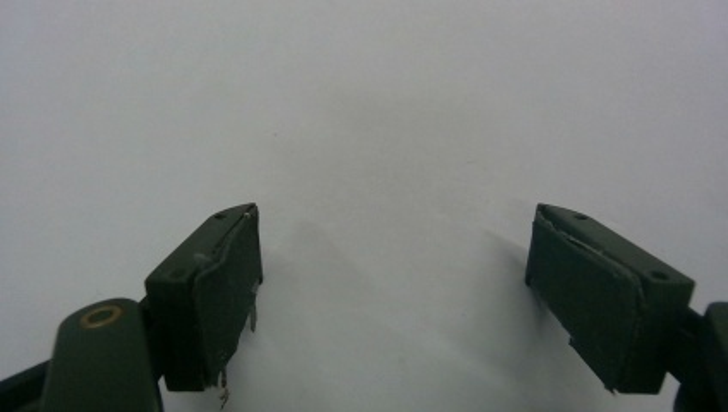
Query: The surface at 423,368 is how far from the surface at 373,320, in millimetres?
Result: 18 mm
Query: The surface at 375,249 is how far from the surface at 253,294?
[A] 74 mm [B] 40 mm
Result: B
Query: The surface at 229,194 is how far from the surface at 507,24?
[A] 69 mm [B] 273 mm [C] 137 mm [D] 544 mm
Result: C
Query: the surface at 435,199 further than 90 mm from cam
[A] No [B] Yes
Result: B
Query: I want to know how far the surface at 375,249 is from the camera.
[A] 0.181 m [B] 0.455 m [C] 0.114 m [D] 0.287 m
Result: C
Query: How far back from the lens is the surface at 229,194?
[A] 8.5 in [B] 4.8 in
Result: B
